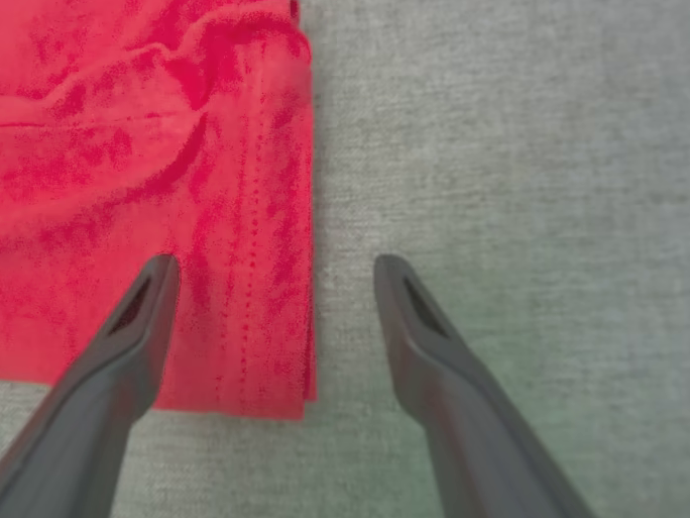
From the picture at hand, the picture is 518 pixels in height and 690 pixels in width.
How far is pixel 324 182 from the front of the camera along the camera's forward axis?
0.118m

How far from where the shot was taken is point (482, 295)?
0.116 metres

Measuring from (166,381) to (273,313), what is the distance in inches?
1.23

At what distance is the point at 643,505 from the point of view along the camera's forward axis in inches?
4.42

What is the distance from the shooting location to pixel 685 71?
4.75 inches

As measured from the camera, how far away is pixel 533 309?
0.379ft

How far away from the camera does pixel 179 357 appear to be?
11.5 cm

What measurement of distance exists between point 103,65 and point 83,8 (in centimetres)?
2.1

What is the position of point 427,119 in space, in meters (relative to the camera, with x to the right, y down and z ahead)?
(0.019, -0.033, 0.120)

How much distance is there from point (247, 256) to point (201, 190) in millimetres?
21

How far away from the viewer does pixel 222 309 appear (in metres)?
0.115

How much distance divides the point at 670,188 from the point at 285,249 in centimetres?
8.6

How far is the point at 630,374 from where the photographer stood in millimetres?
114

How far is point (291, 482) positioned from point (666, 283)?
93 mm

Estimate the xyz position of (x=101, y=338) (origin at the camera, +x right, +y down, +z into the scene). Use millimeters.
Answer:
(-41, 14, 79)

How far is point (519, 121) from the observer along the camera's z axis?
11.9 cm

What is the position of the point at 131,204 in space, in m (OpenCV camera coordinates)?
(-0.054, -0.014, 0.118)
